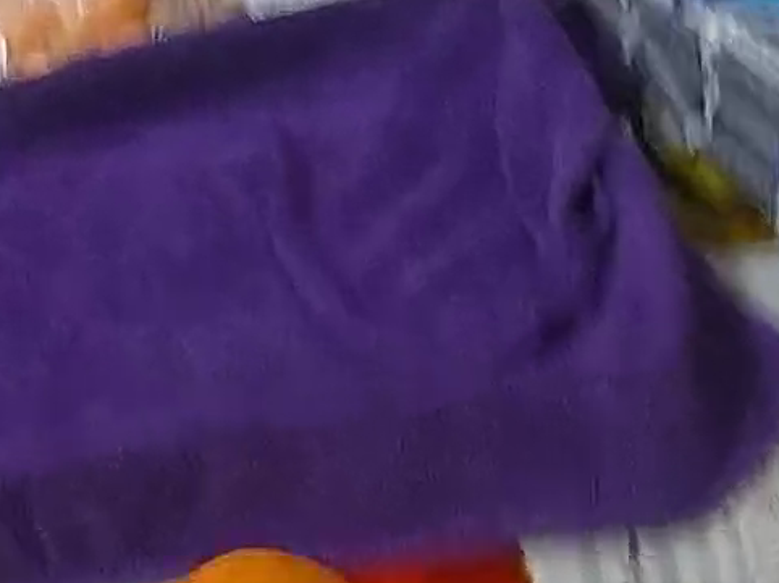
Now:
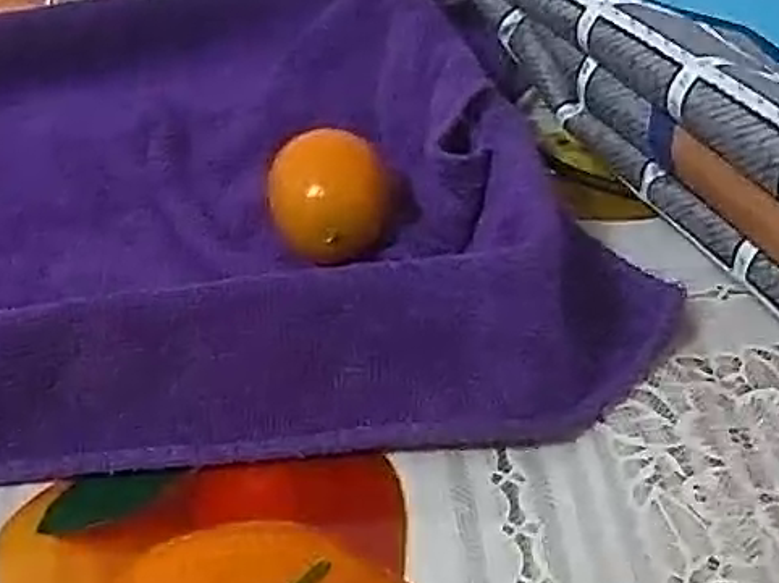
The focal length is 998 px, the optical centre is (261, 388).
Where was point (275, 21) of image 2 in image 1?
[387, 38]
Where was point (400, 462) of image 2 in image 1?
[532, 552]
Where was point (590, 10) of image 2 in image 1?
[712, 34]
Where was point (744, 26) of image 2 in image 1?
out of view
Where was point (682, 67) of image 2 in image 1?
out of view
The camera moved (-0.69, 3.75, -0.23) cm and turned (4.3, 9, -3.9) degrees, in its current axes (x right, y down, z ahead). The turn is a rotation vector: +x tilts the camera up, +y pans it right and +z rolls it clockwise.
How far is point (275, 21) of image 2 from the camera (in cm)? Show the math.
Same point in image 1: (387, 38)
Lens distortion: too large to triangulate
Depth ≈ 34.8 cm
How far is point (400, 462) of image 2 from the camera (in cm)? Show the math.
Same point in image 1: (532, 552)
Lens distortion: too large to triangulate
Depth ≈ 20.4 cm
